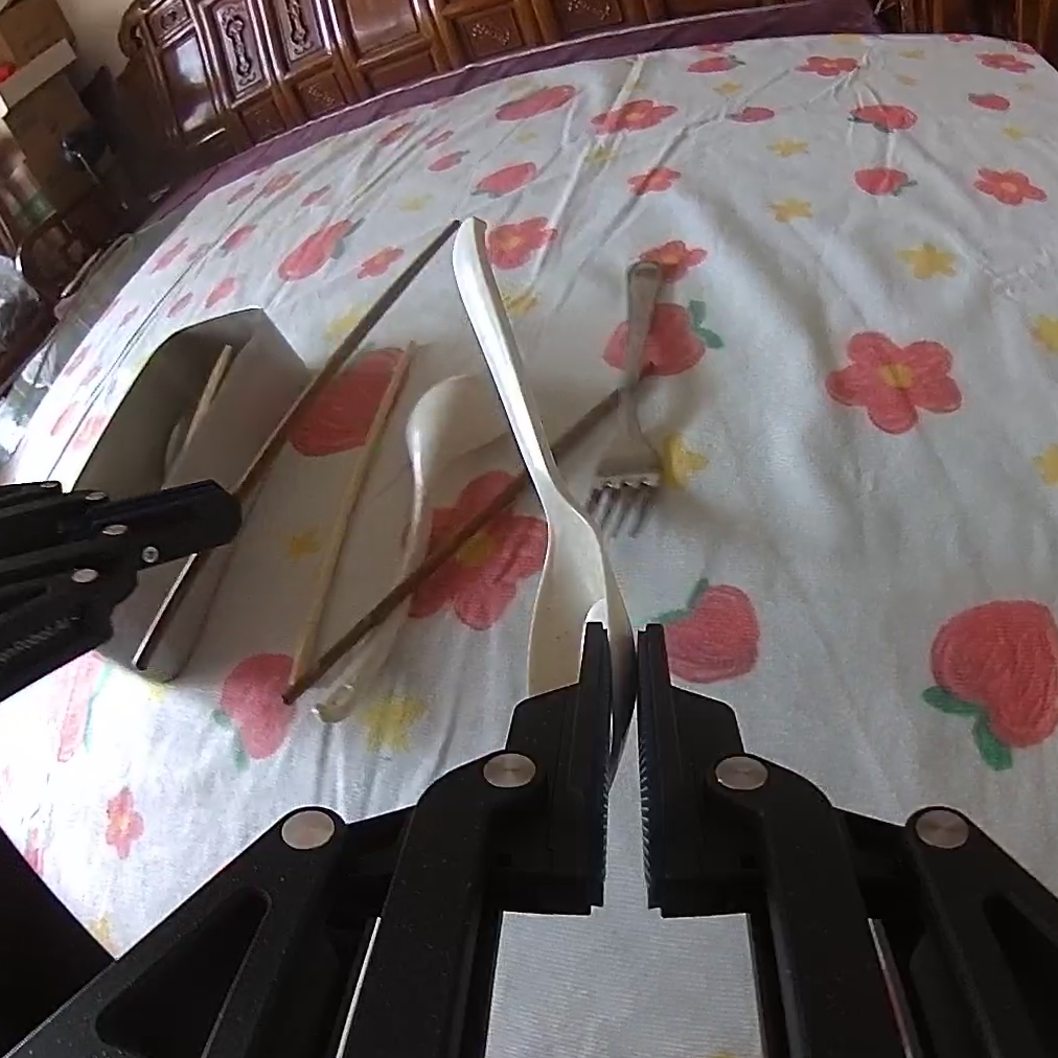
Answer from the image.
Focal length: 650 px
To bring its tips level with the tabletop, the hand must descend 7 cm.
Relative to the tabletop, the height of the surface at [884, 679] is 0 cm.
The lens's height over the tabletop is 19 cm.
